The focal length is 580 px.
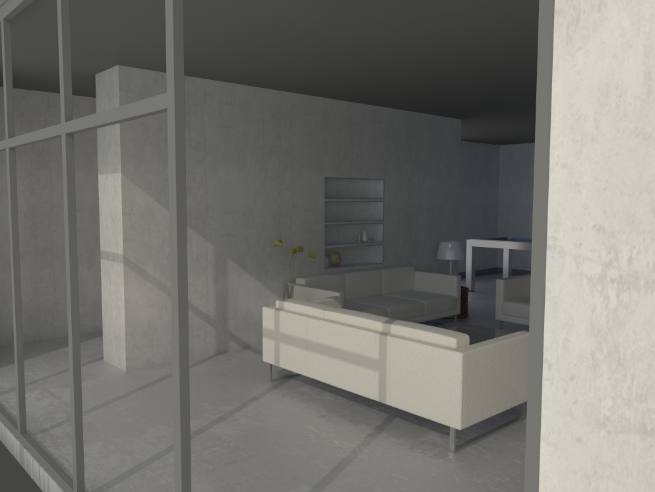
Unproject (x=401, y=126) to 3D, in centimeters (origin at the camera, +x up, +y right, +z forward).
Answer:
(142, 88, 698)

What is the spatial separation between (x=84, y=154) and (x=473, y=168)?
23.2 ft

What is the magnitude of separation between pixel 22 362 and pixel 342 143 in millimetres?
3957

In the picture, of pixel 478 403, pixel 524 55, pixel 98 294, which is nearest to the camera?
pixel 478 403

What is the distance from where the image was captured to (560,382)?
0.93m

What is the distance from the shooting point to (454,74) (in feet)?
16.5

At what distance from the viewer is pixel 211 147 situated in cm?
529

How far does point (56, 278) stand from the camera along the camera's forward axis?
19.8 ft

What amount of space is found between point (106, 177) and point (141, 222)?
20.0 inches

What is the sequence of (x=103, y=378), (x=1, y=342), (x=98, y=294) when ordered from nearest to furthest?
1. (x=103, y=378)
2. (x=1, y=342)
3. (x=98, y=294)

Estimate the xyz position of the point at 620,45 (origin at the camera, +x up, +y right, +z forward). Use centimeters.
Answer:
(28, 42, 83)

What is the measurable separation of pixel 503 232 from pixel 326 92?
6678mm

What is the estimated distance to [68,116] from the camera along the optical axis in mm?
2602

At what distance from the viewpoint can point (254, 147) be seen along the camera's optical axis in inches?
220

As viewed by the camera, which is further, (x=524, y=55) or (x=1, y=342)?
(x=1, y=342)

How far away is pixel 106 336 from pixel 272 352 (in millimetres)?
1644

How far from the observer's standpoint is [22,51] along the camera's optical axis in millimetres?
4266

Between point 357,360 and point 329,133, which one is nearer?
point 357,360

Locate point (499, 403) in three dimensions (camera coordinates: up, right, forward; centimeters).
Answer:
(-94, 103, 350)

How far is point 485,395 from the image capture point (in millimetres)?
3399

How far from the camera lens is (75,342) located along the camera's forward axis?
268 cm

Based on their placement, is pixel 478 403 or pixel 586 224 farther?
pixel 478 403

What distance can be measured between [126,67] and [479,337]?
3.81m
